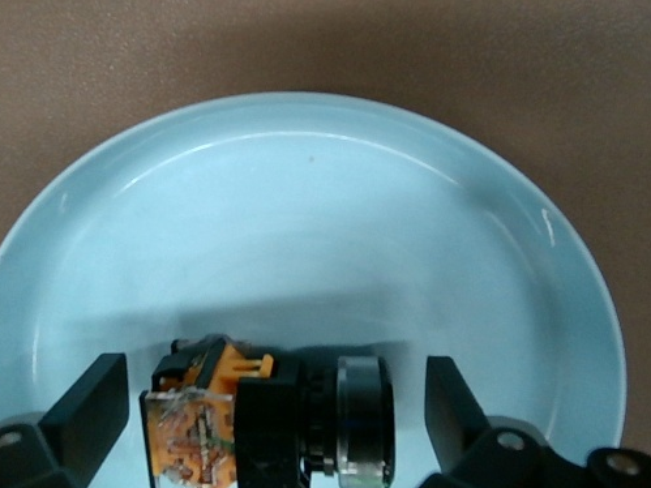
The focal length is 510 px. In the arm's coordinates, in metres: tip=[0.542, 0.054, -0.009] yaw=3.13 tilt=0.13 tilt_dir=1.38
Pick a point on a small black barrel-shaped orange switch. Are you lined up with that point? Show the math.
Small black barrel-shaped orange switch: at (265, 422)
Spot straight below the gripper: (276, 383)
Error right in the image ≈ 0.000 m
Error up in the image ≈ 0.010 m (measured parallel to the ground, though from here the point appears below the landing spot)
Image right, in the arm's axes = (cos(yaw), sin(yaw)) = (cos(3.13), sin(3.13)) = (-1.000, 0.012)
Image up, in the arm's axes = (-sin(yaw), cos(yaw)) = (-0.012, -1.000)
Move = error right × image right + error up × image up = 0.000 × (-1.000, 0.012) + 0.010 × (-0.012, -1.000) = (0.000, -0.010) m
Target = tip + move = (0.542, 0.054) + (0.000, -0.010) = (0.542, 0.044) m
Distance to move = √(0.000² + (-0.010)²) = 0.010 m
Lined up (within 0.02 m)? 0.010 < 0.02, so yes
